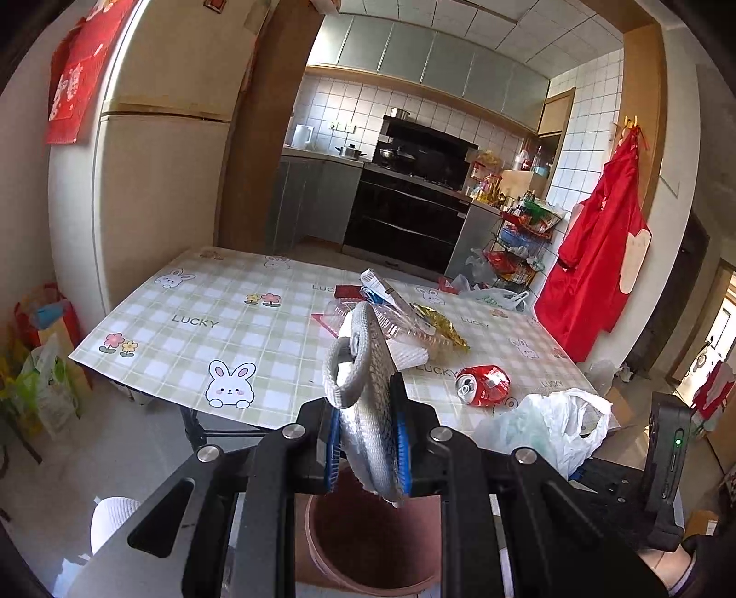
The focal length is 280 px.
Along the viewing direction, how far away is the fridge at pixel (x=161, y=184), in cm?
52.8 centimetres
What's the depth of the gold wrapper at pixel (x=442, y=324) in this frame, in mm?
548 millimetres
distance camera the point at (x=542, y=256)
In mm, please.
1610 millimetres
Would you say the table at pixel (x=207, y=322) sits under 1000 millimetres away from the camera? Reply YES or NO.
YES
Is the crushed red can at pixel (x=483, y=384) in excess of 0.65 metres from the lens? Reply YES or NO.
NO
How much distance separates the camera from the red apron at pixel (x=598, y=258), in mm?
792 millimetres
